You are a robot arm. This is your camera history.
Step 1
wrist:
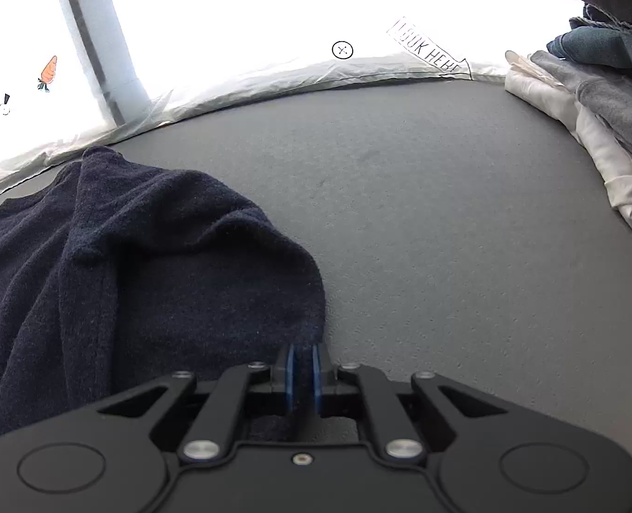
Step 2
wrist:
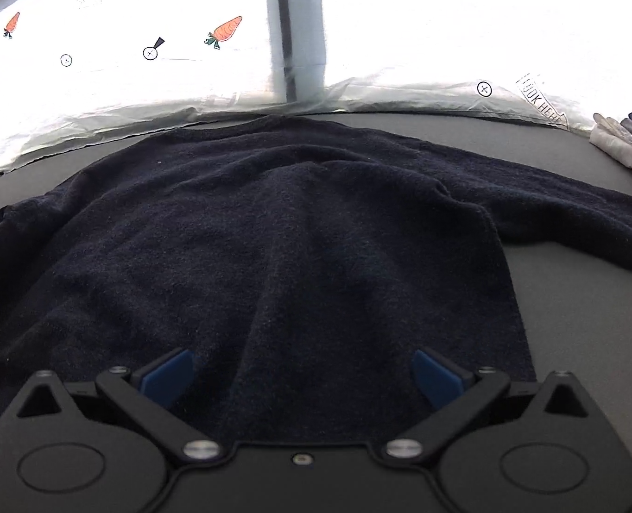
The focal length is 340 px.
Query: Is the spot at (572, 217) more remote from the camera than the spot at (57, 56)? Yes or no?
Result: No.
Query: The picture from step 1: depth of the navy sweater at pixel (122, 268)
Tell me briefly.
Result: I'd say 0.207 metres.
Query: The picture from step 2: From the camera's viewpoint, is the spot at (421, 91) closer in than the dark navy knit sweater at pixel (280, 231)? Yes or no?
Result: No.
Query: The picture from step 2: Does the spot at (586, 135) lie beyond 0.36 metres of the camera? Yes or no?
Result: Yes.
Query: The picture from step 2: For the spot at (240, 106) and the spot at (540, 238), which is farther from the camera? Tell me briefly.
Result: I think the spot at (240, 106).
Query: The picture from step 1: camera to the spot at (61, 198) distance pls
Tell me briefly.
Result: Somewhere near 0.320 metres.
